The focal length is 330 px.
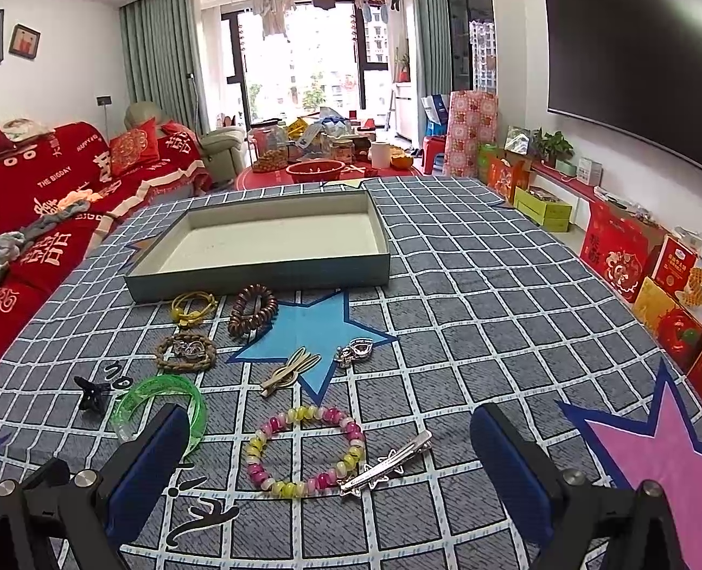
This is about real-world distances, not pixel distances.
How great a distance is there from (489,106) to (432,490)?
2.85 metres

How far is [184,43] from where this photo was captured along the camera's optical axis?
2446mm

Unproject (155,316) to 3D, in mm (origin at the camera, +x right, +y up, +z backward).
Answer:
(-204, -30, -306)

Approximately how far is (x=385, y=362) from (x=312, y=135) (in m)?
1.37

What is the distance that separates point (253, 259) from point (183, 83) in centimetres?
349.7

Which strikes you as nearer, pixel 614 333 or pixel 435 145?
pixel 614 333

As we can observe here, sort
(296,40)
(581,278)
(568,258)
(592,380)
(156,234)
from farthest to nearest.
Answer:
(296,40), (156,234), (568,258), (581,278), (592,380)

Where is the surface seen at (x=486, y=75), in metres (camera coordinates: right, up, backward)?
(1.204, 1.847, -2.332)

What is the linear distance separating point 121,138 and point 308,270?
2.43 metres

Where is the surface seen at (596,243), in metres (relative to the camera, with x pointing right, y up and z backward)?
(1.261, 0.241, -1.366)

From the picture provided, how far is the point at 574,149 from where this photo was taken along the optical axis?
1.87m

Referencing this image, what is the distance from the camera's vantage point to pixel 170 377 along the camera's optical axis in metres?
0.22

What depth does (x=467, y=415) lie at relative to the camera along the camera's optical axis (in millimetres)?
199

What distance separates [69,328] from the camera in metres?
0.29

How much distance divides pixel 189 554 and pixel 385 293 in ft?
0.89

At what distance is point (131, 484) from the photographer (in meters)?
0.06

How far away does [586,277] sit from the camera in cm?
33.5

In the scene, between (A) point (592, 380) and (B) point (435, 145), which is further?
(B) point (435, 145)

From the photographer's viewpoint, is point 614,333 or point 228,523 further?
point 614,333

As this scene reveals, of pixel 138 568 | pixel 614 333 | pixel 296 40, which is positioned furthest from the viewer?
pixel 296 40

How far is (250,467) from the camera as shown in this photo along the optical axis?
168 mm

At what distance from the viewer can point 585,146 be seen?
5.752 feet

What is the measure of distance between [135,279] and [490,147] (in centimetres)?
272.8
